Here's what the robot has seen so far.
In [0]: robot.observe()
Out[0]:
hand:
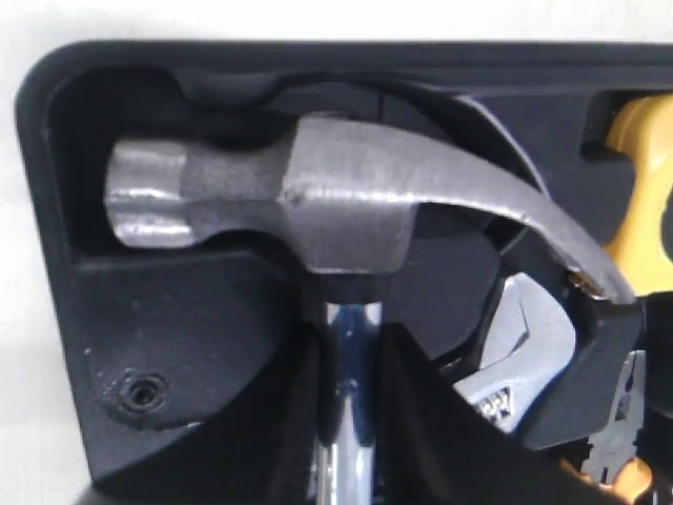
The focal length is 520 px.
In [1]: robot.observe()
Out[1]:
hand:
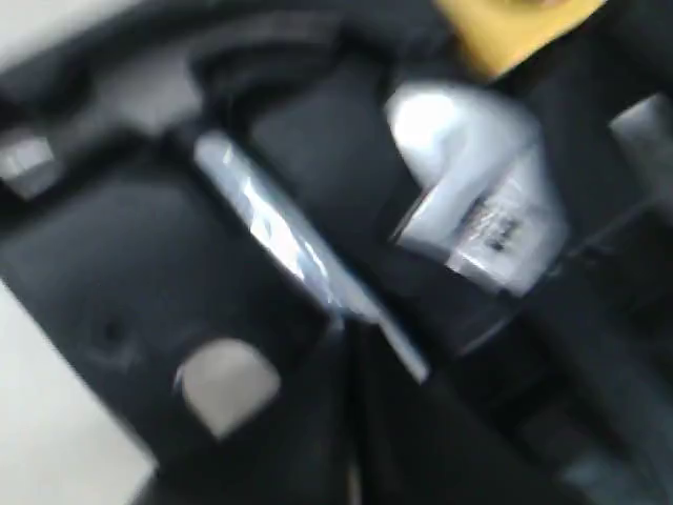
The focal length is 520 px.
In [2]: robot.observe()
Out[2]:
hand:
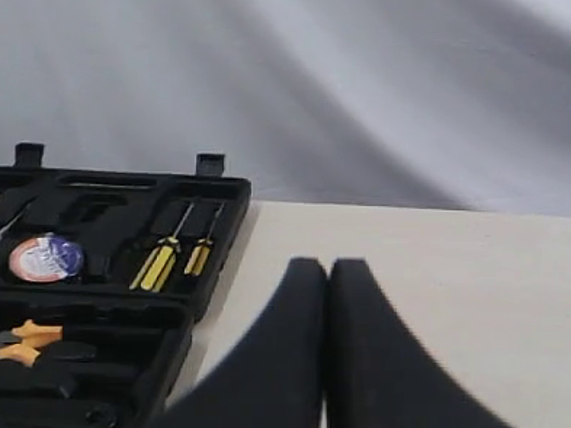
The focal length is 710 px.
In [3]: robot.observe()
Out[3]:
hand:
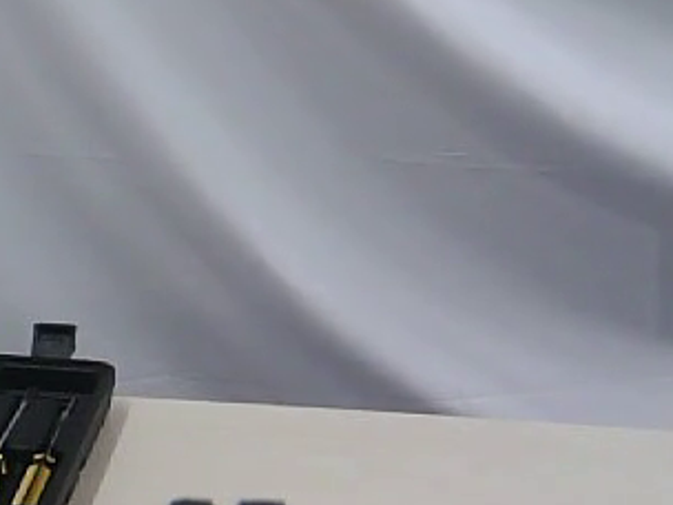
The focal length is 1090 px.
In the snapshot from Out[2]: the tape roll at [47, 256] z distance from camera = 56.1 centimeters
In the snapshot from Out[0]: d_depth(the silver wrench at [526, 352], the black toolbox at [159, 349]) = 4.0 centimeters
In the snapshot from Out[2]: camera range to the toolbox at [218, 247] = 59.8 centimeters
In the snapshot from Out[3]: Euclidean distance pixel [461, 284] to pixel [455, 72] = 20.5 centimeters
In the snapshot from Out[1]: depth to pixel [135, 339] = 14.0 centimeters
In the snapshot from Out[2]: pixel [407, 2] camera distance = 98.7 centimeters
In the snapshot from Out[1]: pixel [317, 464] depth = 6.2 centimeters
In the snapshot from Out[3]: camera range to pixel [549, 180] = 104.5 centimeters
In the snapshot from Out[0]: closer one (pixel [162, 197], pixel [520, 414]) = pixel [162, 197]
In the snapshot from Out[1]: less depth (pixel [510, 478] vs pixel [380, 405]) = pixel [510, 478]
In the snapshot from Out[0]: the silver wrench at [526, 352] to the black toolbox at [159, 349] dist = 10.1 centimeters
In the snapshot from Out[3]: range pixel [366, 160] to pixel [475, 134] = 10.1 centimeters
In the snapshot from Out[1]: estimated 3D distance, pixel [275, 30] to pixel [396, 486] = 13.7 centimeters
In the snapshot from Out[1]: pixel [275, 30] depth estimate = 15.8 centimeters
